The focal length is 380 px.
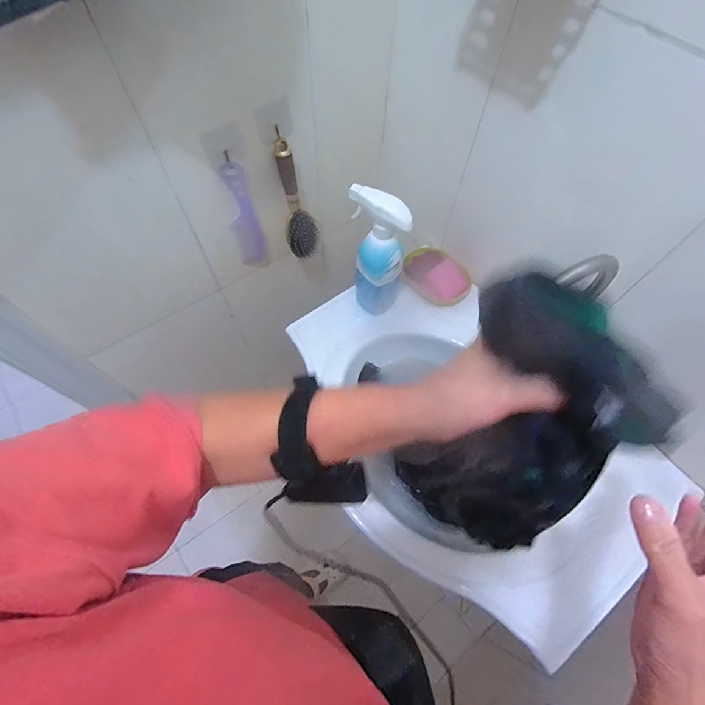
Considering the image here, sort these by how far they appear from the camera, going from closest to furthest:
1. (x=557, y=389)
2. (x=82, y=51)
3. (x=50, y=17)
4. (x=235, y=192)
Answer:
(x=557, y=389) < (x=50, y=17) < (x=82, y=51) < (x=235, y=192)

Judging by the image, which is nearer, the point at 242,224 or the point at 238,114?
the point at 238,114

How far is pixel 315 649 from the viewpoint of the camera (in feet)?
0.85

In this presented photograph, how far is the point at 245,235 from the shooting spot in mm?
683

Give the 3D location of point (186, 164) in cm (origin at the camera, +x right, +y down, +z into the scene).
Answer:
(-23.1, -26.1, 52.2)

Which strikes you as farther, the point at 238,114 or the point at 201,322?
the point at 201,322

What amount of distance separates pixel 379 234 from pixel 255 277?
0.34 meters

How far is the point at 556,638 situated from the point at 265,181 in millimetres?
774

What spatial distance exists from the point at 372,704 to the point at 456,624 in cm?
96.3

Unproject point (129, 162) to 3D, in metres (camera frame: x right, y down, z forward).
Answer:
(-0.287, -0.244, 0.483)

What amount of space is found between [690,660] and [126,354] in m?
0.82

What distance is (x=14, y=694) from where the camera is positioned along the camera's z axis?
0.12 m

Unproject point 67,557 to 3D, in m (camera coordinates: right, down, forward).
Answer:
(-0.121, 0.088, 0.160)

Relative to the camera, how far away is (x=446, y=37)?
2.033 ft

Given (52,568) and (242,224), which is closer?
(52,568)

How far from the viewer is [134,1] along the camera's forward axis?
36.1 cm

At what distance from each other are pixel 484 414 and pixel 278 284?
2.249ft

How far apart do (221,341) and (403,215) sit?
0.54 metres

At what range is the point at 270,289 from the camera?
0.84 m

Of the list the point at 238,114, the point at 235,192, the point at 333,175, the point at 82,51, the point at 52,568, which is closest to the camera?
the point at 52,568

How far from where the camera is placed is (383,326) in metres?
0.70

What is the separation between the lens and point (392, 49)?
1.974ft

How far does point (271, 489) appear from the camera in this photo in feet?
4.15
